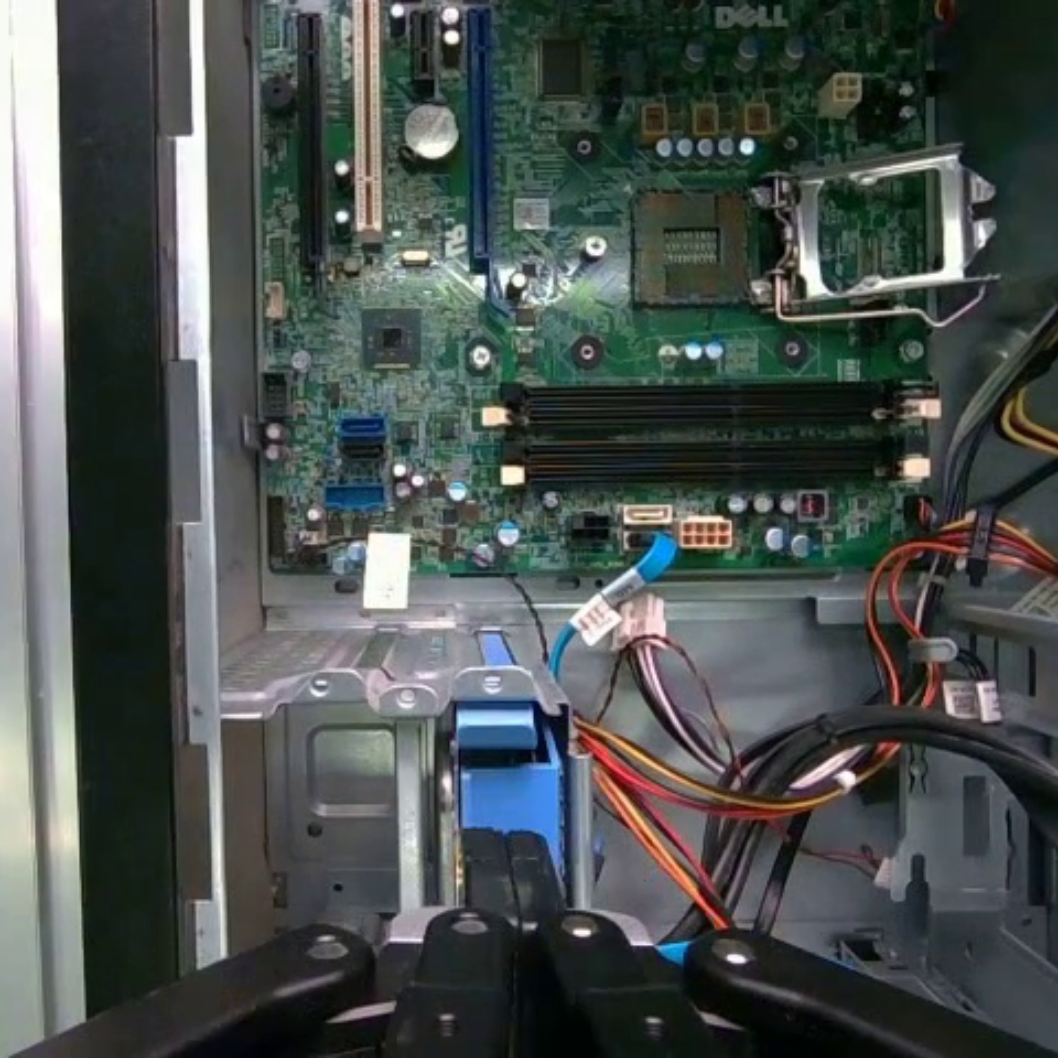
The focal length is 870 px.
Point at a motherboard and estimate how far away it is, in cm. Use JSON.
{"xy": [536, 362], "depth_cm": 31.9}
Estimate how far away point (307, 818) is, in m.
0.340
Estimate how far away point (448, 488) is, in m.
0.318
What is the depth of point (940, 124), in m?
0.312
